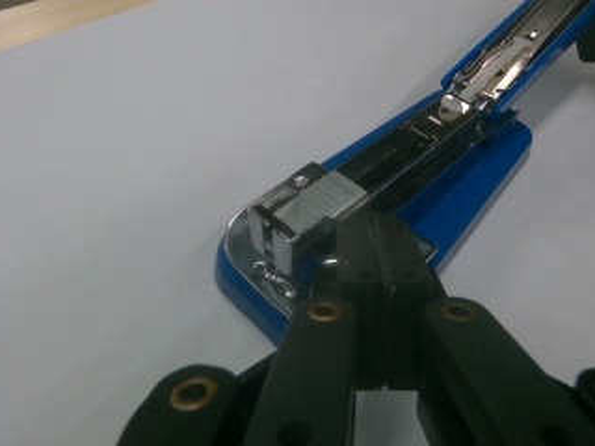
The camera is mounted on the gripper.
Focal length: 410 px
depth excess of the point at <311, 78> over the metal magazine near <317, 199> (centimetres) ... 10.7
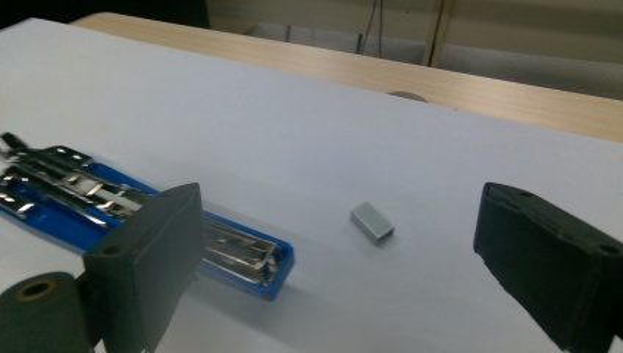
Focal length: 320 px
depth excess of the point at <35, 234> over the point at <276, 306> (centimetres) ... 3.9
